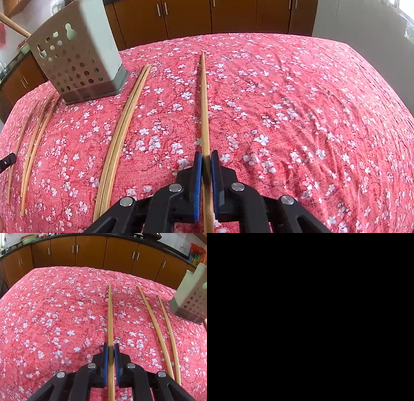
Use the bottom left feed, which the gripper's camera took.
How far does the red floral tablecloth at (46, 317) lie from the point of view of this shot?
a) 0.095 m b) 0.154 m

b

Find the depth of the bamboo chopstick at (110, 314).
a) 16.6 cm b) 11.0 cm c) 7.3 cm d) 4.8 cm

a

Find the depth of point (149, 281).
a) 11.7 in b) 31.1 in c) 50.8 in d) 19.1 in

a

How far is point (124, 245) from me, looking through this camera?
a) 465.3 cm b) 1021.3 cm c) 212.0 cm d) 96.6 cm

d

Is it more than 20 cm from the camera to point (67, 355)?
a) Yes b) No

b

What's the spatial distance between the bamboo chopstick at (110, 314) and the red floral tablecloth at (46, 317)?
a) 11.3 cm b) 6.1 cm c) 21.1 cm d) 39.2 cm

a

